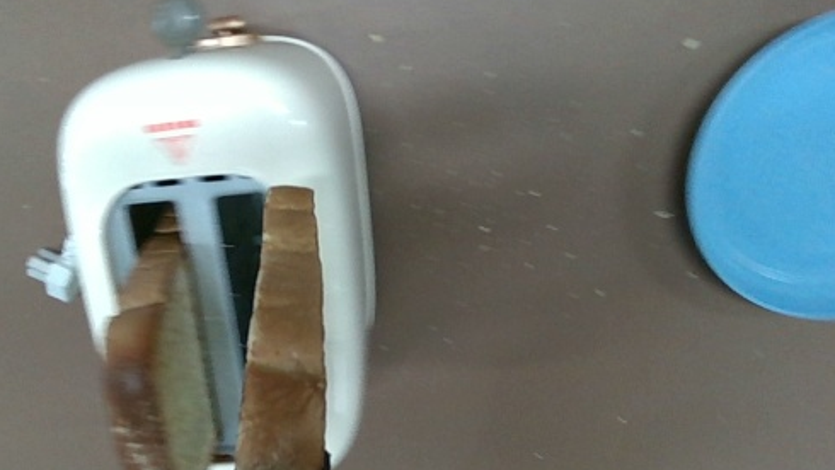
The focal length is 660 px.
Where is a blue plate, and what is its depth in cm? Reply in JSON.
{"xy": [791, 181], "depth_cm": 42.2}
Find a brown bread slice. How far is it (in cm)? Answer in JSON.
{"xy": [282, 334], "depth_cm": 15.1}
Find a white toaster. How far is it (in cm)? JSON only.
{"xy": [331, 145], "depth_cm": 29.5}
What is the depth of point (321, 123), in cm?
29.1
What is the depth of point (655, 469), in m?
0.503
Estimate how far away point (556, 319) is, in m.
0.470
